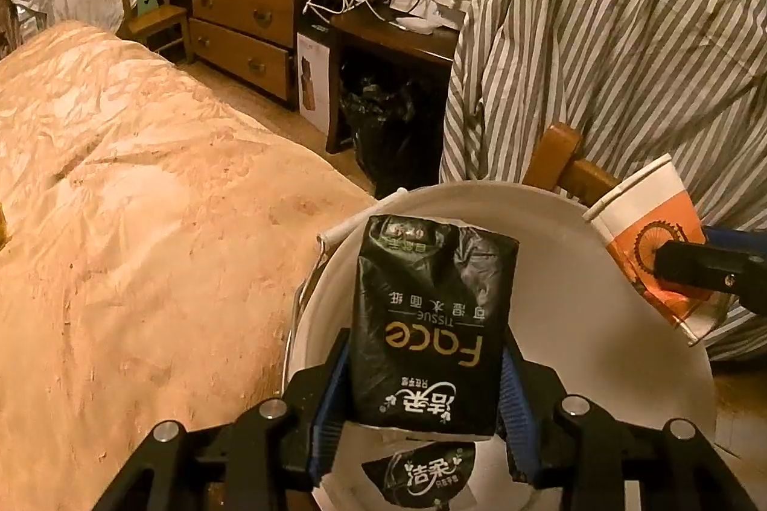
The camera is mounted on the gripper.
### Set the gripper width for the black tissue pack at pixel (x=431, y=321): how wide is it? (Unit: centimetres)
My estimate is 4.5 cm.

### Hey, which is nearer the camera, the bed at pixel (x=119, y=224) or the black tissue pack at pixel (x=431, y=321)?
That would be the black tissue pack.

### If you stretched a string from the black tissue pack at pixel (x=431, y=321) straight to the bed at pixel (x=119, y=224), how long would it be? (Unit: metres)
My estimate is 0.246 m.

